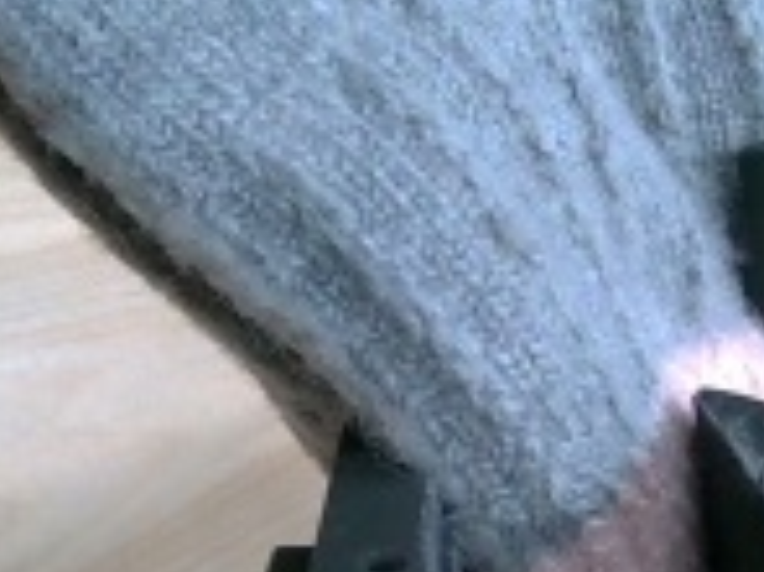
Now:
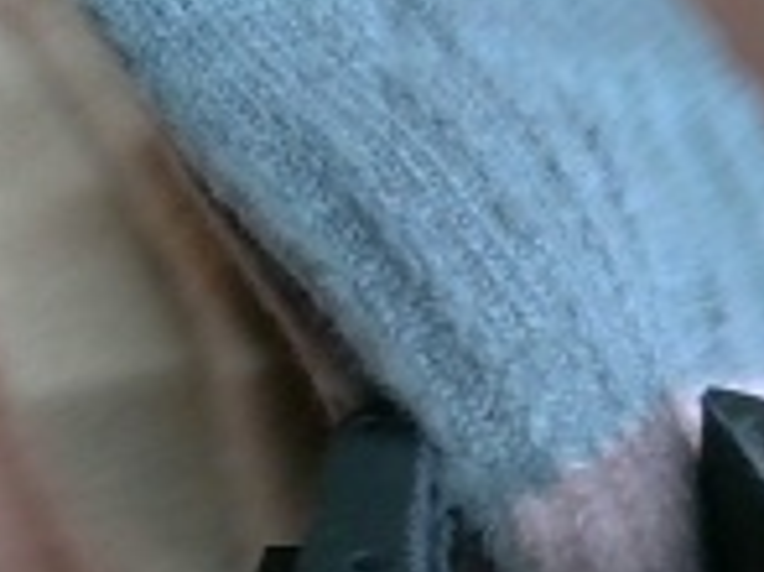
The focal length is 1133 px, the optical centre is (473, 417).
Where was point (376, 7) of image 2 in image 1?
moved
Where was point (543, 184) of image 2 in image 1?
moved
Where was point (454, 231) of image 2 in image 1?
moved
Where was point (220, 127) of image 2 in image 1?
moved
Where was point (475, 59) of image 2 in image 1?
moved
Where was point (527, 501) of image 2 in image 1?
moved
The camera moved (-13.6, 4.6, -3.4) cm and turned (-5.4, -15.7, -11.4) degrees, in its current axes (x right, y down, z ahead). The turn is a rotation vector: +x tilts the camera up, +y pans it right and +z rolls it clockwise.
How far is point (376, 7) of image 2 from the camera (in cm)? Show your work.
Match in image 1: it moved, so can't triangulate
Estimated depth ~ 11.3 cm
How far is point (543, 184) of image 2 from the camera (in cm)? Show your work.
Match in image 1: it moved, so can't triangulate
Estimated depth ~ 10.9 cm
